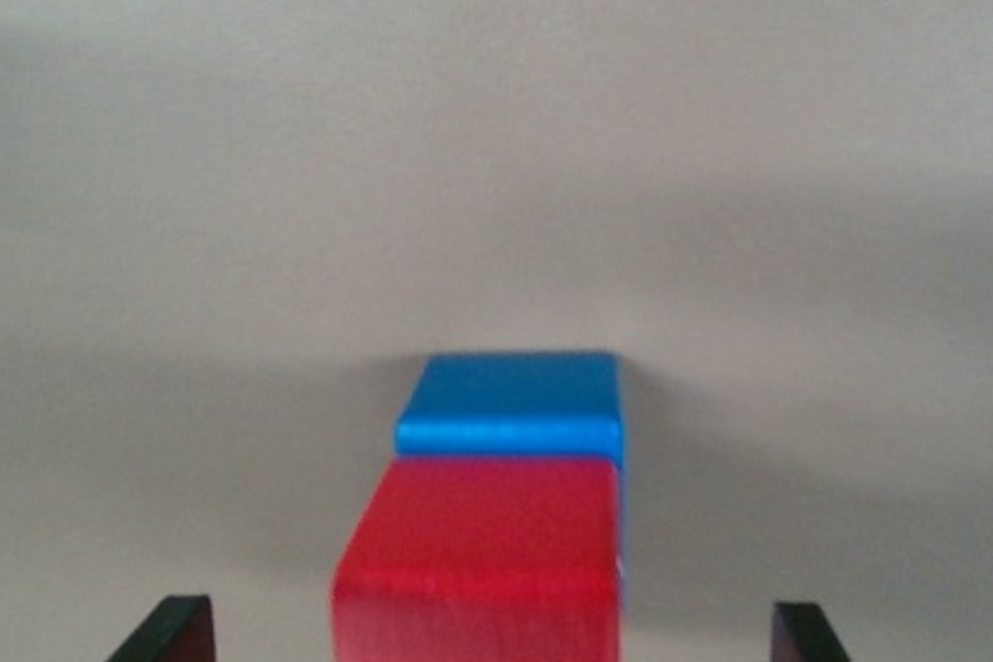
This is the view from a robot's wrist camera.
How far are you from the red block located at (474, 594)? Measure from the fingertips. Report lengths in mm.
=> About 14mm
Along the gripper's pointing direction, how far is the fingertip plane from the blue block located at (506, 400)? Report lengths in mm.
=> About 58mm
To line the tool tip up with the blue block located at (506, 400), do you move up or down in the image?
=> Up
